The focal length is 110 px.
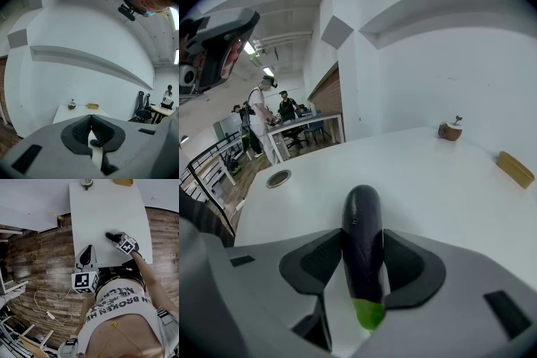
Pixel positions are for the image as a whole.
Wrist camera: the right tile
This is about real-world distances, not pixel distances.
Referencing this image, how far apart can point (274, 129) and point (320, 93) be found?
220.1 centimetres

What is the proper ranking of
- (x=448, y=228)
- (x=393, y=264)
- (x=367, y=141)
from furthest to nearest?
(x=367, y=141) → (x=448, y=228) → (x=393, y=264)

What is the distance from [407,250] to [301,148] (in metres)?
3.198

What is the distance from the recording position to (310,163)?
0.263 meters

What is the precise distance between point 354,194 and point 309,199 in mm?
93

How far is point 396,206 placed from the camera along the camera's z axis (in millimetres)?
150

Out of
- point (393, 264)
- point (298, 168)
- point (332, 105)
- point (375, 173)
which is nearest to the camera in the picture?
point (393, 264)

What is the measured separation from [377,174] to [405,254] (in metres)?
0.159

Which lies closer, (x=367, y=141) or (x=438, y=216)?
(x=438, y=216)

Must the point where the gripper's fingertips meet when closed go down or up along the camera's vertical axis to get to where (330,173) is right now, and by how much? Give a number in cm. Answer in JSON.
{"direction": "up", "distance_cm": 6.3}

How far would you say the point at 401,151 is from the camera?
0.282 m

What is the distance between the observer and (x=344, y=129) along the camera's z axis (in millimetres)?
1227

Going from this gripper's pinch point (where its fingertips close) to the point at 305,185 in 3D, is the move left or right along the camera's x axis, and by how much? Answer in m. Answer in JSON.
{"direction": "left", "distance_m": 0.101}

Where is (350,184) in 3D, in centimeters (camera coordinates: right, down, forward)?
(-1.4, 1.0, 19.4)

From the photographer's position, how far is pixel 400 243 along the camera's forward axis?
7.5cm

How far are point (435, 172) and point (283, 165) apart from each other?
0.394 metres

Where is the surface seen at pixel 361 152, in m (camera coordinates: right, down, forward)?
(0.011, -0.074, 0.290)

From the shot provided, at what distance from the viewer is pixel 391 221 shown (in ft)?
0.430

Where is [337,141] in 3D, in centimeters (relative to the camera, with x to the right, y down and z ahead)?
(-49.8, -94.6, 251.0)

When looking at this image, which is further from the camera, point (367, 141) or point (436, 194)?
point (367, 141)

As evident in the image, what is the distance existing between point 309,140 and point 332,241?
3632mm

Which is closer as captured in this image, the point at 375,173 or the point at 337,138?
the point at 375,173

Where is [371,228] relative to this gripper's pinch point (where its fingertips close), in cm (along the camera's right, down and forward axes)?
(1.6, 0.0, -0.4)

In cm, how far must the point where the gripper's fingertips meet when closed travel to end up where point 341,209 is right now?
4.9

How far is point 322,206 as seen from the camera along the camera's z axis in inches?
6.30

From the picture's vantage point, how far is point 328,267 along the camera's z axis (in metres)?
0.082

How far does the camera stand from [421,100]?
486 millimetres
